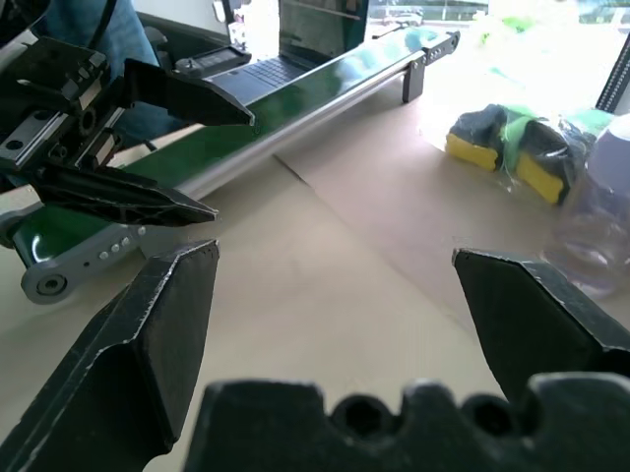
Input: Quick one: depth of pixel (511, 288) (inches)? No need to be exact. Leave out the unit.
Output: 3
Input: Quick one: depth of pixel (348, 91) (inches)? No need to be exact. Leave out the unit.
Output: 20
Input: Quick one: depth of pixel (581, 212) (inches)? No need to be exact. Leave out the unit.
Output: 12
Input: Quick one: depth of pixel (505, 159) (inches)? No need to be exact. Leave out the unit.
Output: 18
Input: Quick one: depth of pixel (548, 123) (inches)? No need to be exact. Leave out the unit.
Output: 16
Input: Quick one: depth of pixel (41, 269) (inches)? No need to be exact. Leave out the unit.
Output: 12
